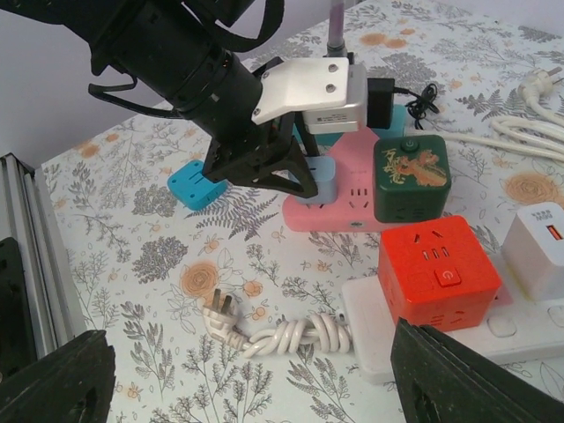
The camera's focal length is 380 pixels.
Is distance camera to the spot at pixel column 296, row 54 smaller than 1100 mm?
Yes
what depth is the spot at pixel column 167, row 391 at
31.1 cm
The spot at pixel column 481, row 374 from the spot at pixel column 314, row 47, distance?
65.1 cm
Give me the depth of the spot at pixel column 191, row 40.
24.0 cm
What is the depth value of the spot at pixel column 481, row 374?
7.0 cm
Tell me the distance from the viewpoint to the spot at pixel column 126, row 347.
34.2 cm
